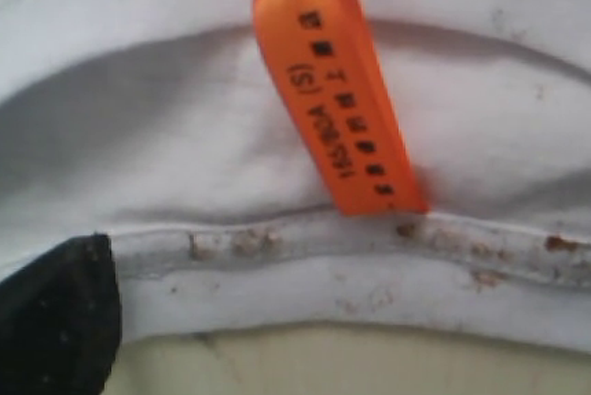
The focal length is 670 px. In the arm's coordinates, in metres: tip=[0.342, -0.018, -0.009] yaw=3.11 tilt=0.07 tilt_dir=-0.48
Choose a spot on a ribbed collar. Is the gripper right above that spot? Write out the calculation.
Ribbed collar: at (391, 274)
Spot straight below the gripper: (385, 254)
Offset right in the picture ≈ 0.001 m
Offset up in the picture ≈ -0.005 m
Picture right, in the arm's axes = (cos(yaw), sin(yaw)) = (cos(3.11), sin(3.11)) = (-1.000, 0.032)
Picture up, in the arm's axes = (-sin(yaw), cos(yaw)) = (-0.032, -1.000)
Move = offset right * picture right + offset up * picture up = 0.001 * (-1.000, 0.032) + (-0.005) * (-0.032, -1.000) = (-0.001, 0.005) m
New position = tip + move = (0.342, -0.018) + (-0.001, 0.005) = (0.341, -0.013) m
Length of the move = sqrt((-0.001)^2 + 0.005^2) = 0.005 m
Lined up (within 0.02 m)? 0.005 < 0.02, so yes
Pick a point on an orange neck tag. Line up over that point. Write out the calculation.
Orange neck tag: at (337, 94)
Spot straight below the gripper: (385, 254)
Offset right in the picture ≈ -0.006 m
Offset up in the picture ≈ 0.037 m
Picture right, in the arm's axes = (cos(yaw), sin(yaw)) = (cos(3.11), sin(3.11)) = (-1.000, 0.032)
Picture up, in the arm's axes = (-sin(yaw), cos(yaw)) = (-0.032, -1.000)
Move = offset right * picture right + offset up * picture up = -0.006 * (-1.000, 0.032) + 0.037 * (-0.032, -1.000) = (0.005, -0.037) m
New position = tip + move = (0.342, -0.018) + (0.005, -0.037) = (0.347, -0.055) m
Length of the move = sqrt(0.005^2 + (-0.037)^2) = 0.037 m
Lined up before the move (within 0.02 m)? 0.037 >= 0.02, so no
